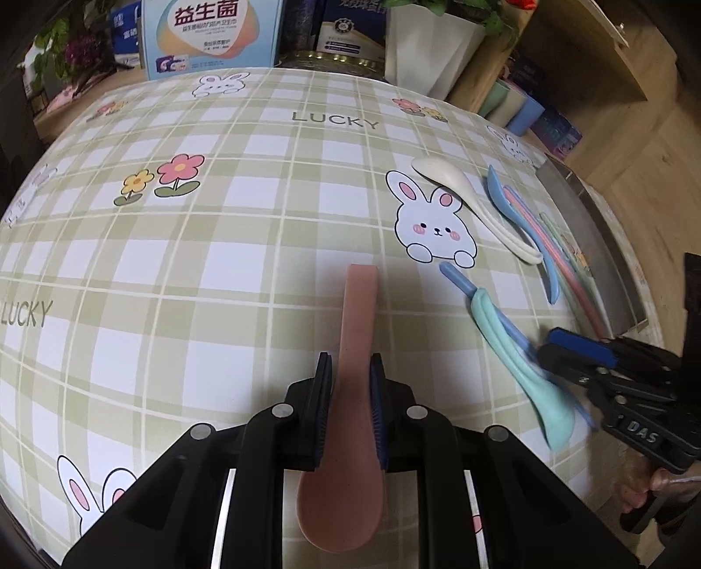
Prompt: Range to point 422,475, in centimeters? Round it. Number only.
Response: 6

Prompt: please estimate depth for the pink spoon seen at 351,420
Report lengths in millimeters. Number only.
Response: 107

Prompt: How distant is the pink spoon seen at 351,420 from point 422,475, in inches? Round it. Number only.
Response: 2

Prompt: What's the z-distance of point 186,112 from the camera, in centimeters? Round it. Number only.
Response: 21

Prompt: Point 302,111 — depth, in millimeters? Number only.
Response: 237

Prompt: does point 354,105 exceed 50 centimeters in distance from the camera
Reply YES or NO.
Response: NO

